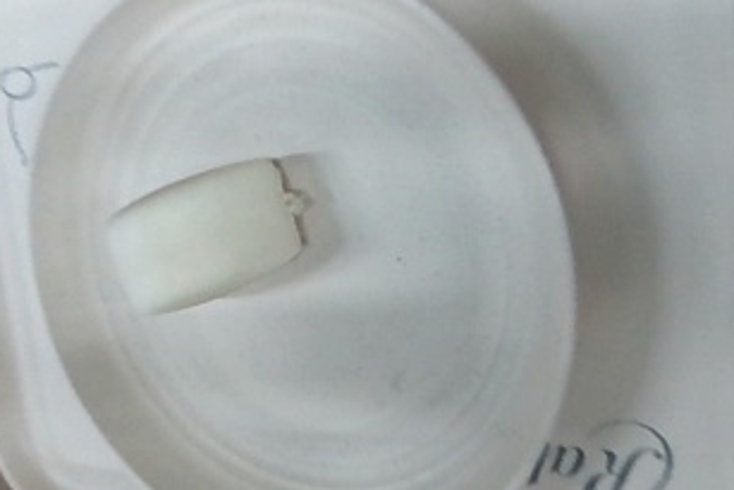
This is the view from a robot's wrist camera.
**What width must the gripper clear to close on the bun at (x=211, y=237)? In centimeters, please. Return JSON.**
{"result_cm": 3.9}

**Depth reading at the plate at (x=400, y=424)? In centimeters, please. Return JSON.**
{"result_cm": 30.1}

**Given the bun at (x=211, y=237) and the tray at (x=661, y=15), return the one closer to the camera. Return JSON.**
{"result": "tray"}

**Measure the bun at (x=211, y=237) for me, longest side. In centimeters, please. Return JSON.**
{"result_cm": 6.3}

